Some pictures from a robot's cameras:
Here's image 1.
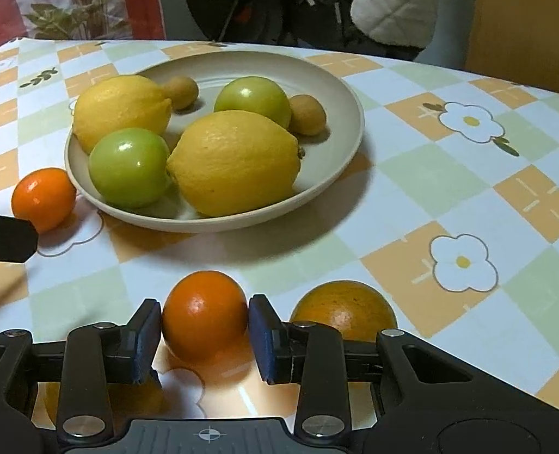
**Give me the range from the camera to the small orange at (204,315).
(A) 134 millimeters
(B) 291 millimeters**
(A) 134 millimeters

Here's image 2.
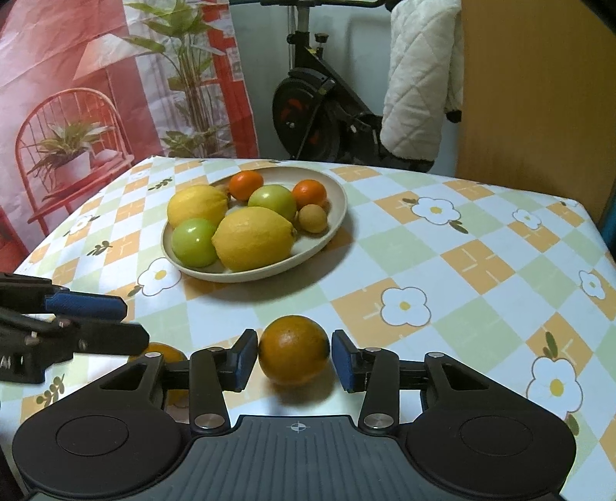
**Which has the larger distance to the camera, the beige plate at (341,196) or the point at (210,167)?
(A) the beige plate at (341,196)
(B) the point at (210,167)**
(B) the point at (210,167)

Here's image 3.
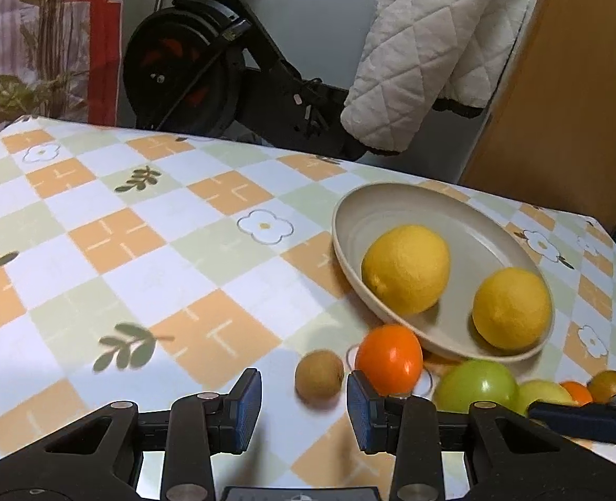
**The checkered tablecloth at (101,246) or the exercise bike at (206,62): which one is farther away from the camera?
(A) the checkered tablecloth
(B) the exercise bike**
(B) the exercise bike

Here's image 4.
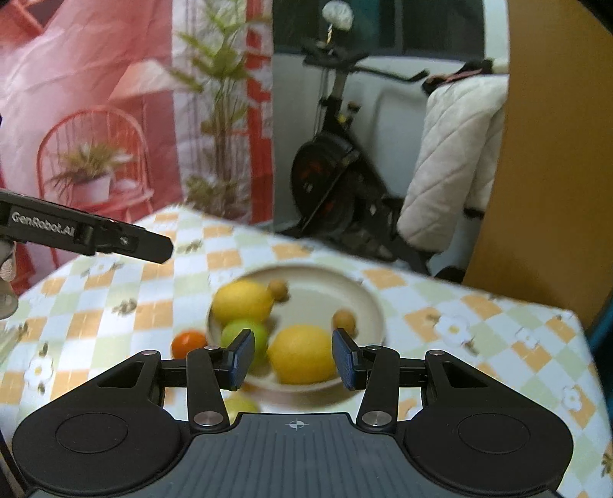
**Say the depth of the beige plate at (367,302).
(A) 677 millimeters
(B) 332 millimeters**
(B) 332 millimeters

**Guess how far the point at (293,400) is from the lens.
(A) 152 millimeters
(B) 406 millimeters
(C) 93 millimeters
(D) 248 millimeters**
(D) 248 millimeters

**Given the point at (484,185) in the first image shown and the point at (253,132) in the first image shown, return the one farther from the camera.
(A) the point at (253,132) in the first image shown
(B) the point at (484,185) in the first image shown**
(B) the point at (484,185) in the first image shown

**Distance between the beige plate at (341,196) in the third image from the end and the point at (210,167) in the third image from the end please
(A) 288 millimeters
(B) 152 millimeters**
(A) 288 millimeters

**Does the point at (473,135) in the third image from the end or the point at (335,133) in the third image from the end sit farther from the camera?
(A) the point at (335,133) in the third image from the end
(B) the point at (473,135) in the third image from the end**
(A) the point at (335,133) in the third image from the end

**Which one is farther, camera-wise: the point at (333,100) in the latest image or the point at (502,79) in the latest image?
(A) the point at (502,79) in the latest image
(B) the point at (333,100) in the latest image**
(B) the point at (333,100) in the latest image

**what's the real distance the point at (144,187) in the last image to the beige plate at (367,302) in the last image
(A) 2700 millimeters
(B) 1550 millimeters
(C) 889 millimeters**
(C) 889 millimeters

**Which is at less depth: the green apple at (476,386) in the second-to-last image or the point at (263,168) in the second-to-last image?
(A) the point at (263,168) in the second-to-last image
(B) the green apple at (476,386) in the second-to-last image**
(B) the green apple at (476,386) in the second-to-last image

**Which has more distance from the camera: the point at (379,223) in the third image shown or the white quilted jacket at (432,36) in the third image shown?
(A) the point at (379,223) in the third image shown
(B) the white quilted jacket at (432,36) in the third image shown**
(B) the white quilted jacket at (432,36) in the third image shown

